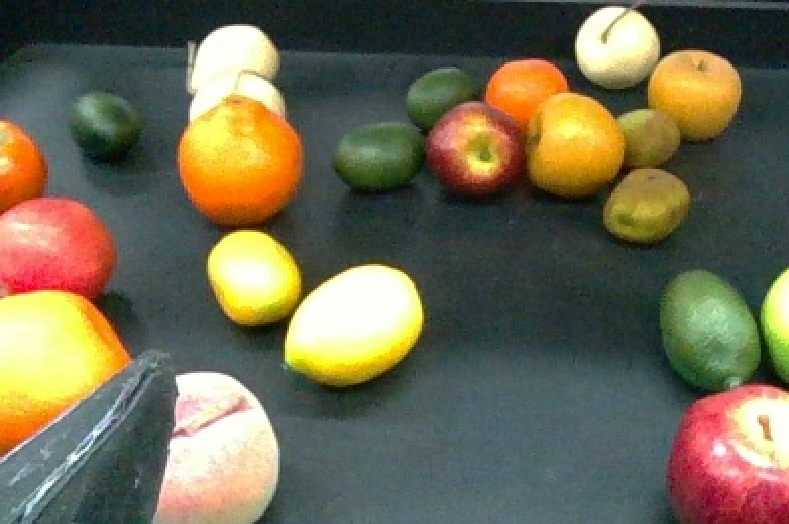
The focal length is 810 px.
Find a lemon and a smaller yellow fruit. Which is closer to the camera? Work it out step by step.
Lemon: at (354, 325), depth ≈ 48.7 cm
Smaller yellow fruit: at (253, 275), depth ≈ 53.9 cm
Comparison: 48.7 < 53.9
Closer to the camera: lemon
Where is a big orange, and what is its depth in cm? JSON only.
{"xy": [15, 371], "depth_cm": 39.4}
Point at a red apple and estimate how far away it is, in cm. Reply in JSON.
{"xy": [761, 474], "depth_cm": 35.7}
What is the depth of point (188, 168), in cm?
63.0
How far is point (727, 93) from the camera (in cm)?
76.8
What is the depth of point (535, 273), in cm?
61.0
